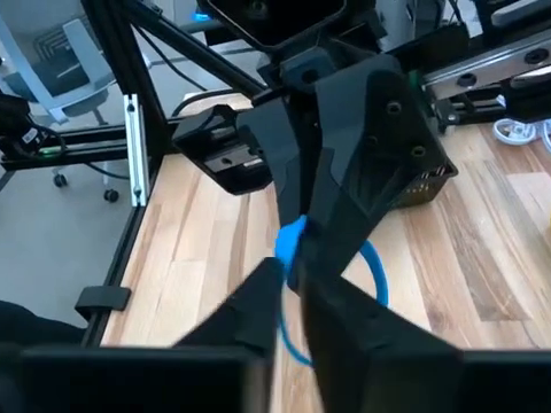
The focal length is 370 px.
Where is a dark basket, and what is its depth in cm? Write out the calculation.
Position in the image: (420, 193)
Opposite edges: (407, 207), (450, 163)
Span in the image = √((450 − 407)² + (207 − 163)²) = 62 px
Actual span ≈ 6.5 cm
Distance from the camera = focal length × actual span ÷ span in the image = 370 × 6.5 ÷ 62 = 38.8 cm
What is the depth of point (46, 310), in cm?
145.8
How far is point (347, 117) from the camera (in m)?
0.132
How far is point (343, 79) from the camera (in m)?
0.130
